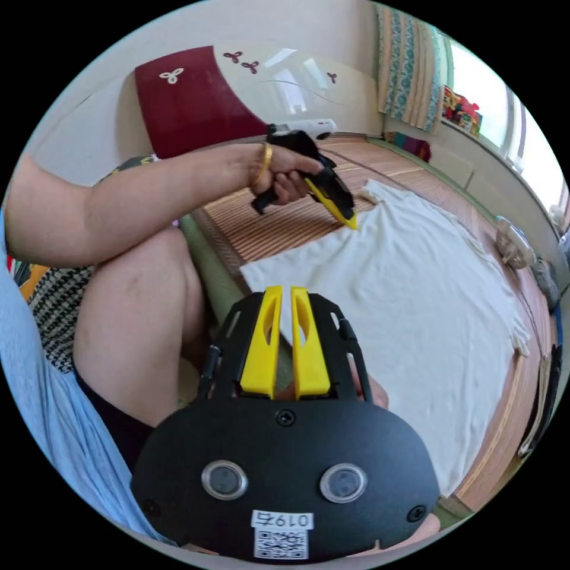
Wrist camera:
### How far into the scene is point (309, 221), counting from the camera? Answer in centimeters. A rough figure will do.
37 cm

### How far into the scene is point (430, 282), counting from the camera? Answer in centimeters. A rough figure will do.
26 cm

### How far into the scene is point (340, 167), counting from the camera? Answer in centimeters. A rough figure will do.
61 cm

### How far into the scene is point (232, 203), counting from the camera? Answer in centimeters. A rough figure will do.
41 cm

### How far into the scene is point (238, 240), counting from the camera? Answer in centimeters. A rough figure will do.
33 cm

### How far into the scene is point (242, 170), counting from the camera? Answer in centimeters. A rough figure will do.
22 cm

